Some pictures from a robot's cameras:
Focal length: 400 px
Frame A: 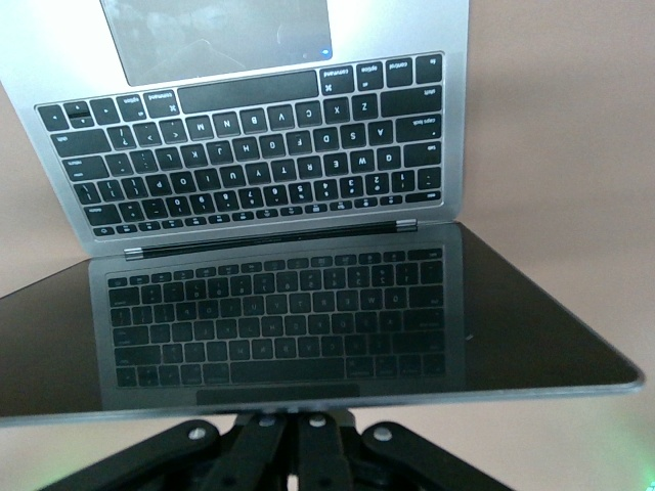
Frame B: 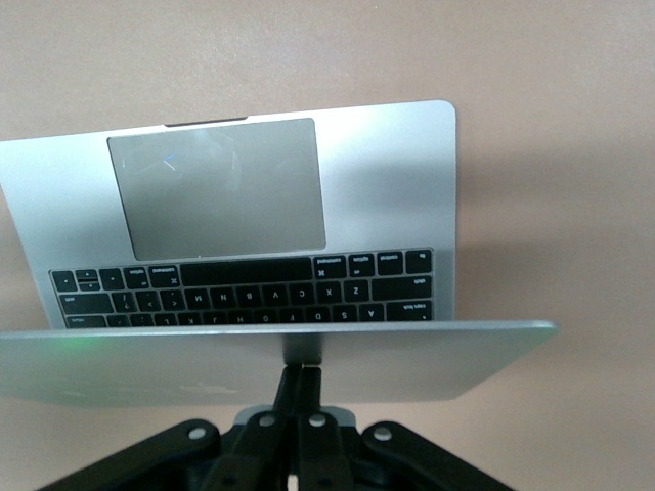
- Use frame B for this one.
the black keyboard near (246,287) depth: 27.8 centimetres.
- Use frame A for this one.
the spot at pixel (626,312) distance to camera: 35.3 centimetres.
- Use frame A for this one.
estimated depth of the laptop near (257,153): 27.9 centimetres.
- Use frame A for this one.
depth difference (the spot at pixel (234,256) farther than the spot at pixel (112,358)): 13.1 centimetres.
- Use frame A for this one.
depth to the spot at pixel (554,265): 33.0 centimetres.
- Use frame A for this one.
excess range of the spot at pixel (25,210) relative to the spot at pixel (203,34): 6.3 centimetres.
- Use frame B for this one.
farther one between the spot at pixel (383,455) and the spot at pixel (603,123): The spot at pixel (603,123).
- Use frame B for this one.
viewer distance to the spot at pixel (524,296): 27.4 centimetres.
